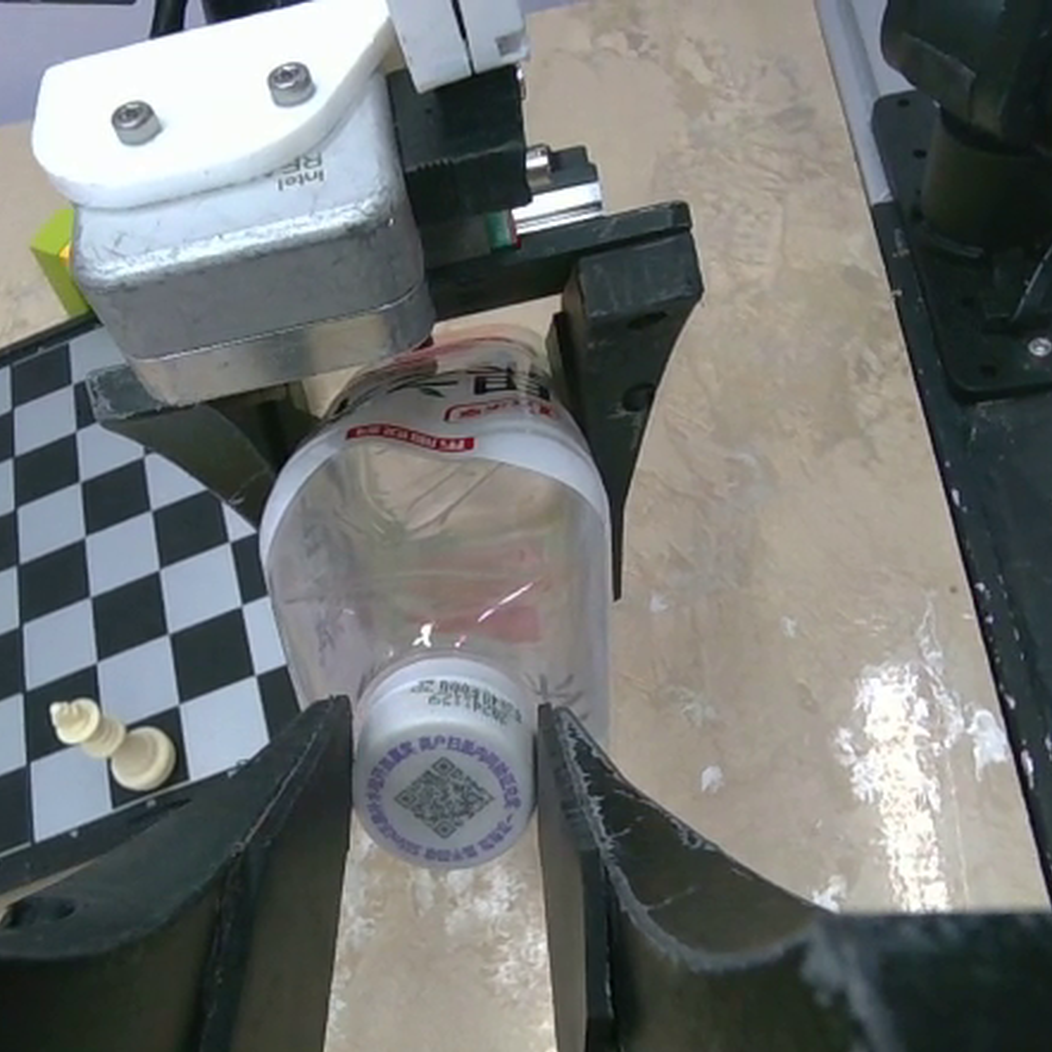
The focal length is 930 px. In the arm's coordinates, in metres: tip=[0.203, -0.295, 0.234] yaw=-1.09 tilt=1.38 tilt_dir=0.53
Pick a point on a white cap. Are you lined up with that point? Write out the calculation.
White cap: pixel (443, 772)
Spot straight below the gripper: (442, 731)
Offset right in the image ≈ 0.003 m
Offset up in the image ≈ -0.008 m
Image right, in the arm's axes = (cos(yaw), sin(yaw)) = (cos(-1.09), sin(-1.09)) = (0.462, -0.887)
Image up, in the arm's axes = (-sin(yaw), cos(yaw)) = (0.887, 0.462)
Move = offset right * image right + offset up * image up = 0.003 * (0.462, -0.887) + (-0.008) * (0.887, 0.462) = (-0.006, -0.006) m
Goal = tip + move = (0.203, -0.295) + (-0.006, -0.006) = (0.197, -0.301) m
Distance to move = sqrt((-0.006)^2 + (-0.006)^2) = 0.008 m
Lined up (within 0.02 m)? 0.008 < 0.02, so yes
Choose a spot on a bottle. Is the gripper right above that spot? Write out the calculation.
Bottle: pixel (439, 524)
Spot straight below the gripper: (442, 731)
Offset right in the image ≈ -0.003 m
Offset up in the image ≈ 0.046 m
Image right, in the arm's axes = (cos(yaw), sin(yaw)) = (cos(-1.09), sin(-1.09)) = (0.462, -0.887)
Image up, in the arm's axes = (-sin(yaw), cos(yaw)) = (0.887, 0.462)
Move = offset right * image right + offset up * image up = -0.003 * (0.462, -0.887) + 0.046 * (0.887, 0.462) = (0.039, 0.024) m
Goal = tip + move = (0.203, -0.295) + (0.039, 0.024) = (0.242, -0.271) m
Distance to move = sqrt(0.039^2 + 0.024^2) = 0.046 m
Lined up (within 0.02 m)? 0.046 >= 0.02, so no
